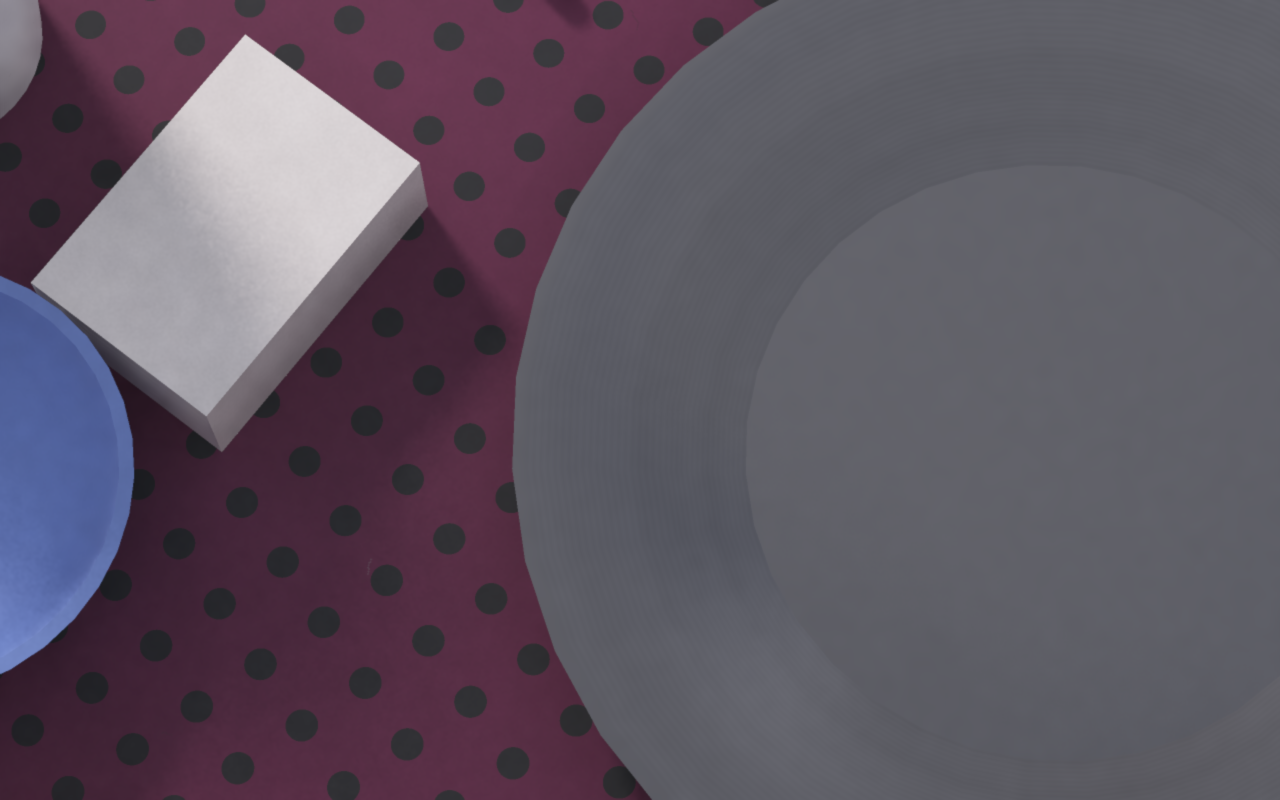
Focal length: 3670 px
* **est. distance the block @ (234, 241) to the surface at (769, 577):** 12.8cm
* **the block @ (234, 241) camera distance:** 74.6cm
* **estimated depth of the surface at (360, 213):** 74.8cm
